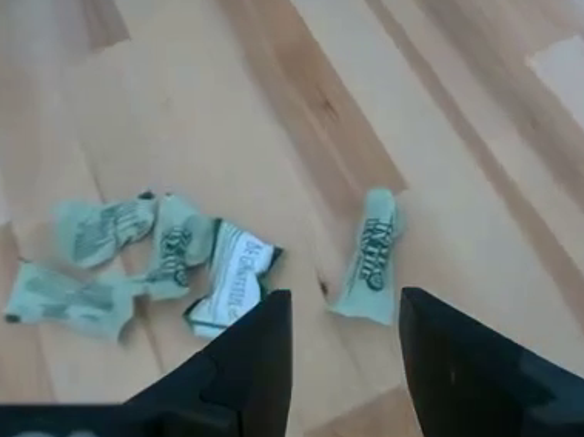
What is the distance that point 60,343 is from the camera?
21.7 centimetres

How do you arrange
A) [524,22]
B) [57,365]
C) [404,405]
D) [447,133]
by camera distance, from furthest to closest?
[524,22]
[447,133]
[57,365]
[404,405]

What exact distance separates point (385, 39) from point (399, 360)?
165 mm

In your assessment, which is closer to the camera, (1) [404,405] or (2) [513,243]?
(1) [404,405]

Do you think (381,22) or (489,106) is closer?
(489,106)

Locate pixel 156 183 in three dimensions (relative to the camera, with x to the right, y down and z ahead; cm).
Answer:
(-6.5, -1.7, 24.3)

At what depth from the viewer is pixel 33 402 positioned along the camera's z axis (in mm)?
208

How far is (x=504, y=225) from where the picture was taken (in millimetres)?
217

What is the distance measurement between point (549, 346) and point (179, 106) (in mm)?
205

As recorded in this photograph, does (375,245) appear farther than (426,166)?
No

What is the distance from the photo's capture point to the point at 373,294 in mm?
205

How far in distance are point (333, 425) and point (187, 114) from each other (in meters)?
0.164

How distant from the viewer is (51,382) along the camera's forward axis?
0.211 meters

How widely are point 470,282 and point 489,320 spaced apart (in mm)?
17

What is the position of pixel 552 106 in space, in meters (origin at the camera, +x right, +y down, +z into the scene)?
(0.126, -0.054, 0.238)

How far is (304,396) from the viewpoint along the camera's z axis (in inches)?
7.79

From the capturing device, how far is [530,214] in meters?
0.218

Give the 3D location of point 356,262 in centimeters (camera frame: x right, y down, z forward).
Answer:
(2.7, 1.9, 21.0)

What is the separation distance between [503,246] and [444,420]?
151 mm

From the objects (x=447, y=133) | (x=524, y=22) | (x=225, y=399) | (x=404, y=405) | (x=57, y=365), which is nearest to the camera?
(x=225, y=399)

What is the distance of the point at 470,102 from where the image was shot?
0.798 feet

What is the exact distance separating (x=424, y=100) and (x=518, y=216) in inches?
2.87

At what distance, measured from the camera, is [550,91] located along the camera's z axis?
0.241 m
